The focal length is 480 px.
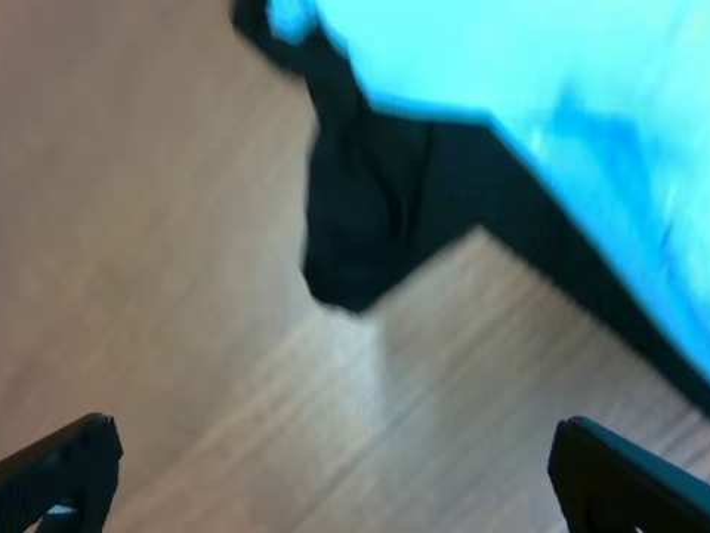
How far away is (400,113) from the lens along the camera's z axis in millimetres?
258

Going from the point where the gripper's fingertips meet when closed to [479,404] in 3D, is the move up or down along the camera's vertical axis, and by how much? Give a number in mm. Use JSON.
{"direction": "down", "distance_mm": 38}

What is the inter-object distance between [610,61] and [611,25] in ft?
0.056

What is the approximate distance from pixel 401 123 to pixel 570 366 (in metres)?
0.153

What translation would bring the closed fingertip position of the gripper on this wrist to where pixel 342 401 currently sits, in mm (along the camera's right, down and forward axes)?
(-3, 41, 174)

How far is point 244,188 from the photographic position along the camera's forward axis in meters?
0.281

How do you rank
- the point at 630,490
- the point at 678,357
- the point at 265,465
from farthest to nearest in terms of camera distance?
the point at 265,465 → the point at 678,357 → the point at 630,490

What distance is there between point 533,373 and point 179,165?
23.4 cm

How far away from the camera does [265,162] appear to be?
10.96 inches

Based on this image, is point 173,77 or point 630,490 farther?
point 173,77

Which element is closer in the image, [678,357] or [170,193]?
[678,357]

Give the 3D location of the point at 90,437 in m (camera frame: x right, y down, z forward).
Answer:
(-0.047, 0.031, 0.084)

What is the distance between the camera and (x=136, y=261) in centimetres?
29.4

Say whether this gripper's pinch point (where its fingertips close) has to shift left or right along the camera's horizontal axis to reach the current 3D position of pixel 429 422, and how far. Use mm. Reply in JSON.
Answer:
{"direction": "right", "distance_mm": 44}

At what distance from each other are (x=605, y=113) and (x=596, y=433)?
19.7 cm

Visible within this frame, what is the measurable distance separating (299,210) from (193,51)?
0.121 meters

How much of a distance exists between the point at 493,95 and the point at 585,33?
0.050 meters

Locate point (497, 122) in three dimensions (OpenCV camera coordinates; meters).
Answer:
(0.072, -0.073, 0.246)

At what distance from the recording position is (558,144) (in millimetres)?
239

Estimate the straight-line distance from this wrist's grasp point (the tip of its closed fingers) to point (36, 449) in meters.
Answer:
0.051

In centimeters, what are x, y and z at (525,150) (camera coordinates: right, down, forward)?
(8.5, -5.8, 24.4)

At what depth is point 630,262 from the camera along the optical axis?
0.234m

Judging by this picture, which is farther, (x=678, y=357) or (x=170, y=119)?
(x=170, y=119)

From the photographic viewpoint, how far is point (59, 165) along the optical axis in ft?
0.999

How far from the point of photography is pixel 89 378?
0.300m

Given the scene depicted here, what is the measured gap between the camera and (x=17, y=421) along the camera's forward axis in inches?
12.22

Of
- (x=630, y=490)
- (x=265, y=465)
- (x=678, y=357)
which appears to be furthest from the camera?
(x=265, y=465)
